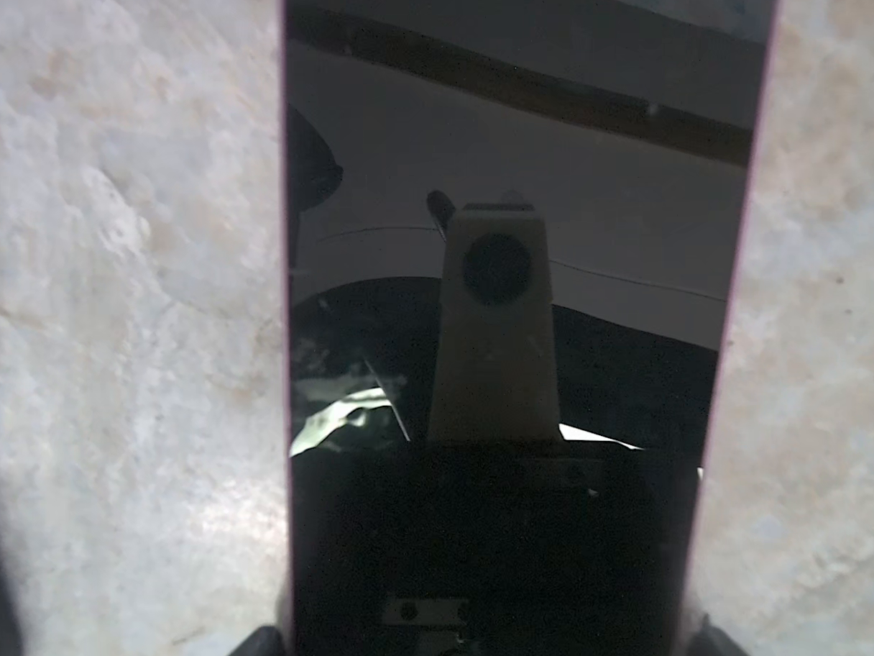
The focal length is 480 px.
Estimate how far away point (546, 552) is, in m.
0.089
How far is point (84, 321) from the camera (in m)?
0.087
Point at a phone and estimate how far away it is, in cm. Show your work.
Pixel: (521, 124)
Endpoints: (288, 355), (713, 383)
Span in the image = √((713 - 288)² + (383 - 355)²) = 426 px
True span ≈ 7.5 cm
Depth = focal length × true span / span in the image = 480 × 7.5 / 426 = 8.5 cm
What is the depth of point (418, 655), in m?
0.091
